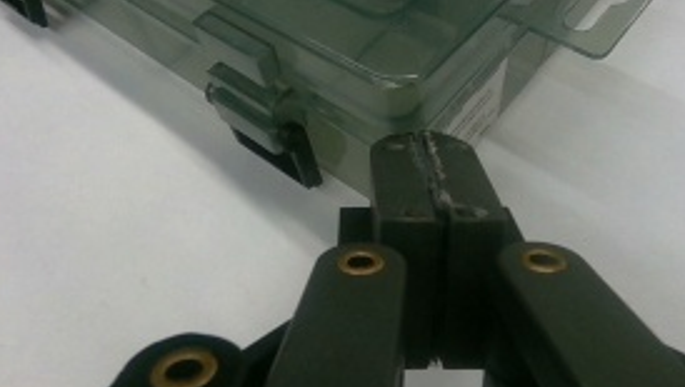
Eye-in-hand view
in the picture how much farther away the spot at pixel (278, 93) is than the spot at pixel (416, 348)
Reply in plain English.
=> The front-to-back separation from the spot at pixel (416, 348) back to the spot at pixel (278, 93) is 3.4 cm.
Given 4 cm, is the spot at pixel (256, 385) nearer the camera than that? Yes or no?
=> No.
depth from camera for the spot at pixel (243, 133)
Reply in plain English.
=> In this image, the depth of the spot at pixel (243, 133) is roughly 14.1 cm.
Of the two, the spot at pixel (266, 215) and the spot at pixel (673, 278), which one is farther back? Reply in plain English.
=> Given the spot at pixel (266, 215) and the spot at pixel (673, 278), the farther one from the lens is the spot at pixel (266, 215).
Tell me the distance from the camera to the spot at pixel (438, 268). Reply in plain English.
=> The spot at pixel (438, 268) has a depth from the camera of 8.0 cm.
What's the distance between the spot at pixel (416, 348) and the spot at pixel (438, 268)? Reply in plain English.
=> The distance from the spot at pixel (416, 348) to the spot at pixel (438, 268) is 1.3 cm.
